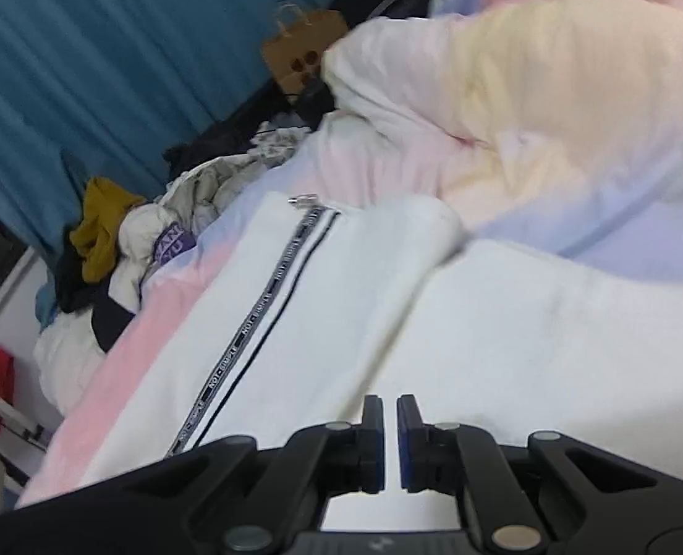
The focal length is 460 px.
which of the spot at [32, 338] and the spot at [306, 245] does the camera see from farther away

the spot at [32, 338]

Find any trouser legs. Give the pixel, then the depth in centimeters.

[499, 334], 25.3 cm

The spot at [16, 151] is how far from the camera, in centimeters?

115.3 cm

